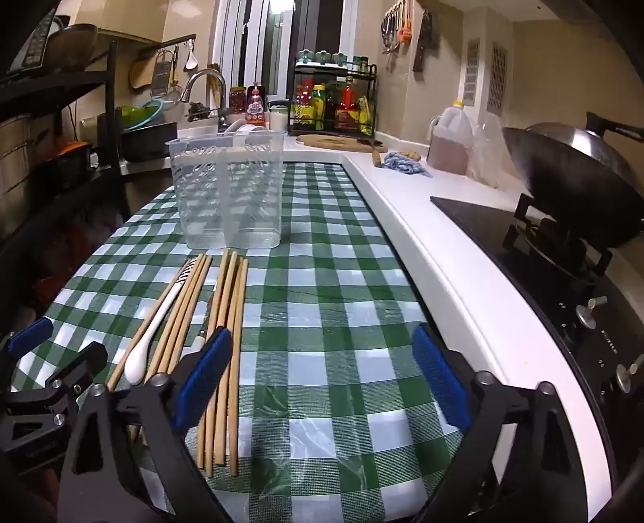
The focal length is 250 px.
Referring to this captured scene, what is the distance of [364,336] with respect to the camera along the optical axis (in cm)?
22.0

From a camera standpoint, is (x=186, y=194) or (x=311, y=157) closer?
(x=186, y=194)

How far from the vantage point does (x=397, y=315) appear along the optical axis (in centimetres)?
24.3

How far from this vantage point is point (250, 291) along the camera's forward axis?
0.258 metres

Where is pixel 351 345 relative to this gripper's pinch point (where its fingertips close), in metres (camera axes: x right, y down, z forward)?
(0.026, 0.037, 0.082)

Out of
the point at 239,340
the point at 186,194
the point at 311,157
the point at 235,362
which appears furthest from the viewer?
the point at 311,157

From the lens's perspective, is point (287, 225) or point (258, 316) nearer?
point (258, 316)

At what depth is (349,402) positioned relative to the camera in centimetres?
16.6

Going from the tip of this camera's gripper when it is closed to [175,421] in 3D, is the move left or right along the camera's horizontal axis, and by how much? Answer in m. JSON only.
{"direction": "left", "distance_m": 0.045}

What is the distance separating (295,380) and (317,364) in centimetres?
2.4

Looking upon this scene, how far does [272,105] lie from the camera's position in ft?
3.656

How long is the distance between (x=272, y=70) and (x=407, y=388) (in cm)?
148.3

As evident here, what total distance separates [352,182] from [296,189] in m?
0.165

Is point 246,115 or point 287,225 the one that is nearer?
point 287,225

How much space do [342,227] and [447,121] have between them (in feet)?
1.916

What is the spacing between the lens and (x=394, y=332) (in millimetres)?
226

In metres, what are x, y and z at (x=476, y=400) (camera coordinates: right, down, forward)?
(0.051, 0.045, 0.061)

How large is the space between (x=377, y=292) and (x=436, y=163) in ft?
2.071

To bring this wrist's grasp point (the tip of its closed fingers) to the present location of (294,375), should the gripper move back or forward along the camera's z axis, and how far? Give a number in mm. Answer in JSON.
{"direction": "forward", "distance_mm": 53}

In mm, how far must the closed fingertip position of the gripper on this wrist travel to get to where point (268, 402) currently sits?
85

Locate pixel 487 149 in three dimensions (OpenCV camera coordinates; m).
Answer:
(0.512, -0.351, 0.580)

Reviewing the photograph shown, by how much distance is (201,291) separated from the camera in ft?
0.825

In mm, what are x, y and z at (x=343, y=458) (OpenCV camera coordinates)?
(14, 132, 129)

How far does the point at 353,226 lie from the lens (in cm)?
40.4

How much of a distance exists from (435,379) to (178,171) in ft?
1.082

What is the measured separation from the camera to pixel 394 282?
0.947 feet

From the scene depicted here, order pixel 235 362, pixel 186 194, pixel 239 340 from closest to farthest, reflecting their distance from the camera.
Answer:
pixel 235 362 → pixel 239 340 → pixel 186 194
